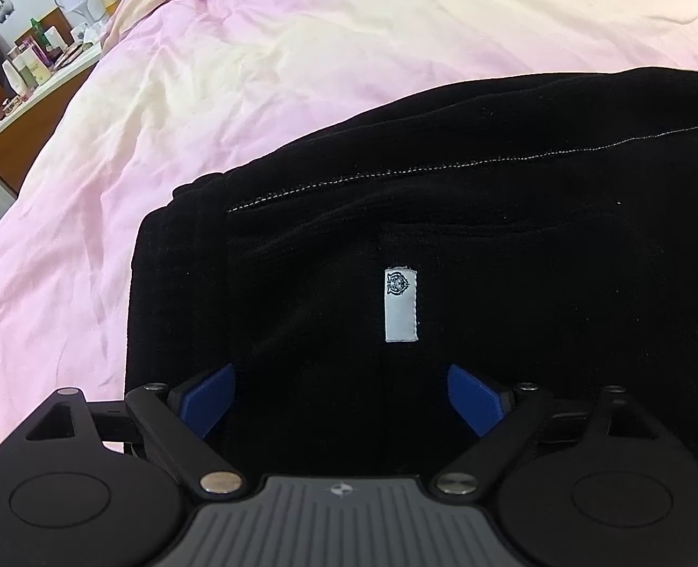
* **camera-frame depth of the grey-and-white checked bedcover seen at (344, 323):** no grey-and-white checked bedcover in this image
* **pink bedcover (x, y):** (338, 45)
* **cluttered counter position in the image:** (42, 57)
